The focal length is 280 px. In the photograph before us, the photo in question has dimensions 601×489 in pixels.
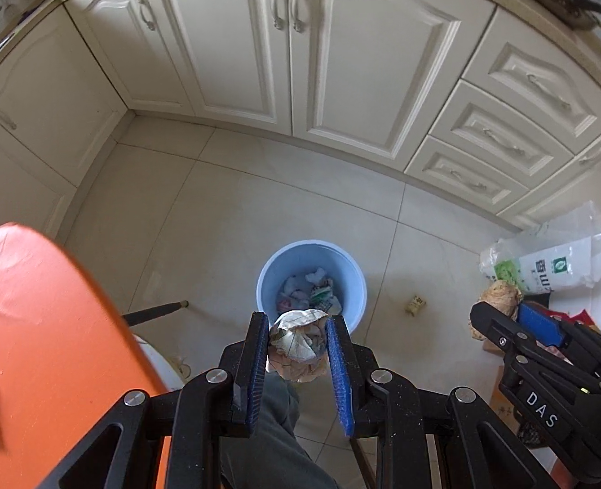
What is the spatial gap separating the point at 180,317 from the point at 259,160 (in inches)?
24.60

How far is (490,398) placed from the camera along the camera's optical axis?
2.428 feet

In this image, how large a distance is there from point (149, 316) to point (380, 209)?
0.790 m

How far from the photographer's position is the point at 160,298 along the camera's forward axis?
84.4 cm

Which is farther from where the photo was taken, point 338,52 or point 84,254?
point 84,254

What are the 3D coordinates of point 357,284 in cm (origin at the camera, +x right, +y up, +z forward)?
(13.4, -9.3, 64.0)

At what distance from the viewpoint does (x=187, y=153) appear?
3.312ft

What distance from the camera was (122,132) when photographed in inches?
40.91

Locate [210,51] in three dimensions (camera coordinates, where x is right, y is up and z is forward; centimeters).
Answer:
(-25.3, 55.6, 62.5)

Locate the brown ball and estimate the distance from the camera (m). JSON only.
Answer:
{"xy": [501, 296], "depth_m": 0.167}

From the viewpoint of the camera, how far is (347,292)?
2.436 ft

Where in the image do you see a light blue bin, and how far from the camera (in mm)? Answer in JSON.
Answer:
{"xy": [353, 279], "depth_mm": 656}

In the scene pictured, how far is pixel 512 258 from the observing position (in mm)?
743

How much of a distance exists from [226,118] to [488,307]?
1.018 m

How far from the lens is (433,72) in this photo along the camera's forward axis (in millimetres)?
485

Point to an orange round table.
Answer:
(38, 342)

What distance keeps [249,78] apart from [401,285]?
31.77 inches

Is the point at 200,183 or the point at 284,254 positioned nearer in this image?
the point at 284,254

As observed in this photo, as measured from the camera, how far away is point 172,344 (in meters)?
0.803
